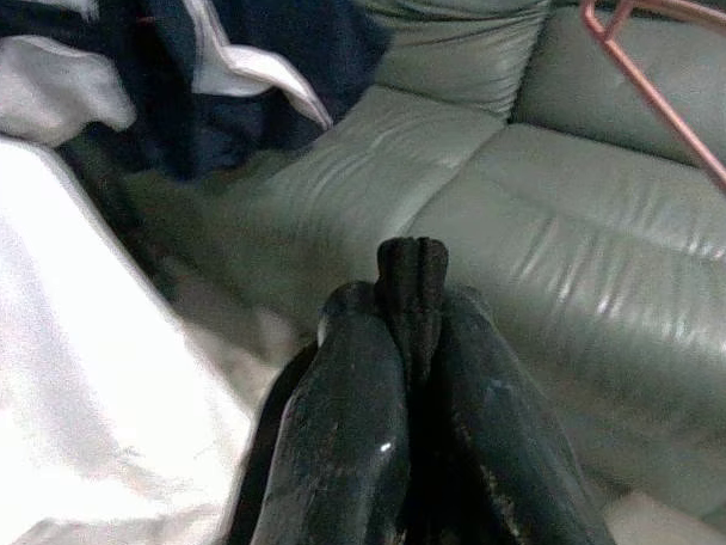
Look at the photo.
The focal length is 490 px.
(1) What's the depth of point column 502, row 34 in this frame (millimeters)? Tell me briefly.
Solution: Depth: 911 mm.
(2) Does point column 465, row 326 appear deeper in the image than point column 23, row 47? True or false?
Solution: false
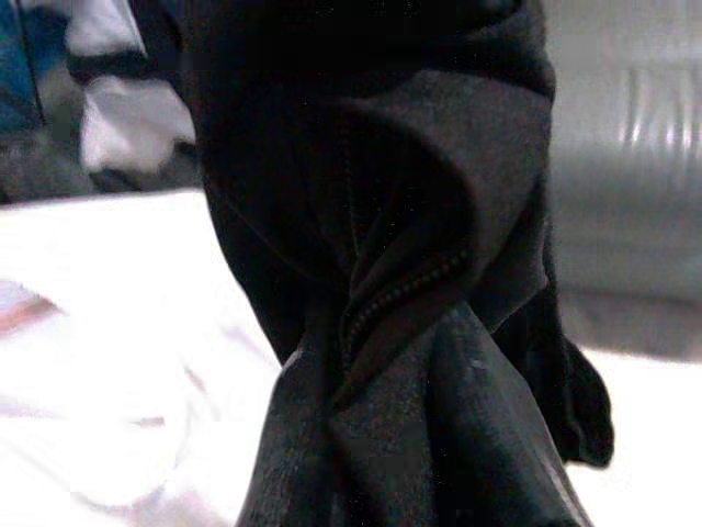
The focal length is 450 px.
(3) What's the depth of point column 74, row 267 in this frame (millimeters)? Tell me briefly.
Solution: Depth: 242 mm.
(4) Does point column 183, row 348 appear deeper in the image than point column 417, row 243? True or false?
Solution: true
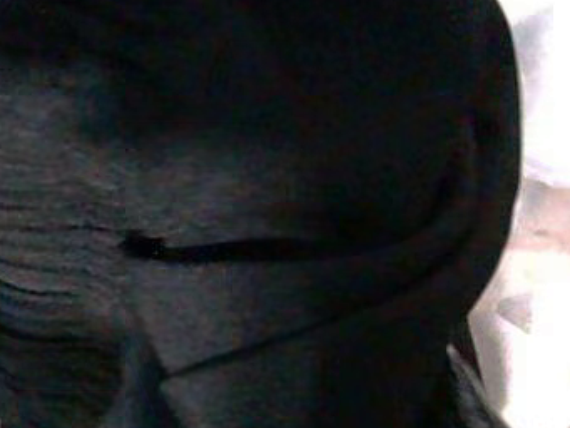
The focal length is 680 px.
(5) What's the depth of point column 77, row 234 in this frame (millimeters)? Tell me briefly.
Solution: Depth: 91 mm.
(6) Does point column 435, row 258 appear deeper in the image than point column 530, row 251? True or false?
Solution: false
